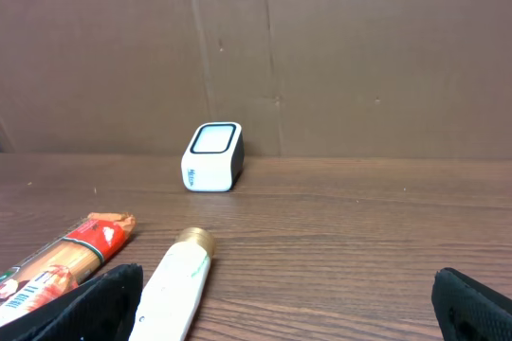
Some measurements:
Which of the white tube or the white barcode scanner could a straight wire from the camera reach using the shorter length?
Answer: the white tube
To hide the white tube, which half of the photo should you cover, the left or right?
Answer: left
Suppose a robot drags the white tube a little to the left. Relative to the image, is that toward the centre or away from the centre?
Answer: away from the centre
Suppose someone insists the white tube is not closer to the camera than the white barcode scanner. Are they wrong or right?
Answer: wrong
Zoomed in at the bottom of this image and scrolling up, which of the white tube or the white barcode scanner comes into view first?
Answer: the white tube
